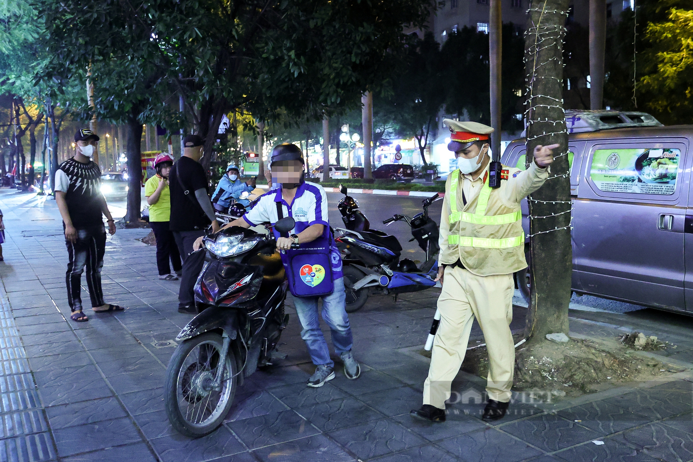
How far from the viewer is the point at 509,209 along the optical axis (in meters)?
3.68

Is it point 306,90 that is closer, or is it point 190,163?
point 190,163

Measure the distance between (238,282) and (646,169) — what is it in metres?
4.25

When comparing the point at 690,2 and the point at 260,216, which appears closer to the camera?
the point at 260,216

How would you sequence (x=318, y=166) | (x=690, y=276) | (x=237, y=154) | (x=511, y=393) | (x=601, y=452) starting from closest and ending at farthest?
(x=601, y=452) → (x=511, y=393) → (x=690, y=276) → (x=237, y=154) → (x=318, y=166)

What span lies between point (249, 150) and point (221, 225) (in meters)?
73.3

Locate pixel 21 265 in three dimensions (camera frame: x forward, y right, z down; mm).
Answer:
(10305, -5369, 573)

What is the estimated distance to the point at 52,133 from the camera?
3164 cm

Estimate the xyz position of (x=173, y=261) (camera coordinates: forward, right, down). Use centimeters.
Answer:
(870, -241, 43)

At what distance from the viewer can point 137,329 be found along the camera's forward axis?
611 centimetres

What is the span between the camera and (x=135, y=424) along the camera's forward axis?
382cm

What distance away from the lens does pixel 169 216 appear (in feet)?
26.0

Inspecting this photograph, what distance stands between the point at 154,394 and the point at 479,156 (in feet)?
8.95

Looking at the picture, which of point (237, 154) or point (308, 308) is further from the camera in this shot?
point (237, 154)

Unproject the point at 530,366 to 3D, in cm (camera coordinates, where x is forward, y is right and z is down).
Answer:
(447, 132, 97)

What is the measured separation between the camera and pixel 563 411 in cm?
390

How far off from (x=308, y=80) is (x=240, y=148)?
879 cm

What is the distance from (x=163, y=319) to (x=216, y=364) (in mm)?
2868

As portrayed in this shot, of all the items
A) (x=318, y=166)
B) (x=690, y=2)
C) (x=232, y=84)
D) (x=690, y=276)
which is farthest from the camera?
(x=318, y=166)

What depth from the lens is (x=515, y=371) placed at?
448cm

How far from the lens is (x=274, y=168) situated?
13.5ft

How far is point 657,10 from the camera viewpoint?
2448 cm

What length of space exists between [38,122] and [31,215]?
2457 cm
